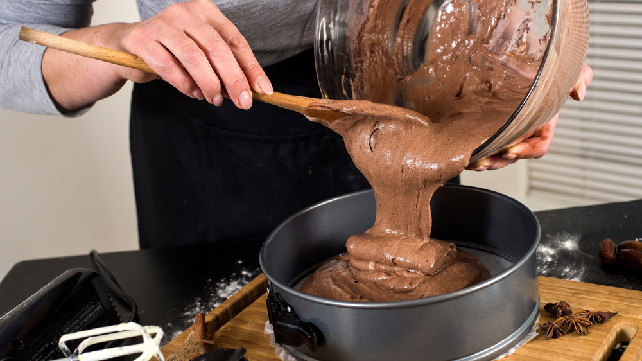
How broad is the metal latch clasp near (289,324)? ~26 mm
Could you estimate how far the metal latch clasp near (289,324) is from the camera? ~685 mm
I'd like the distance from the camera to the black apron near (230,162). ~990 mm
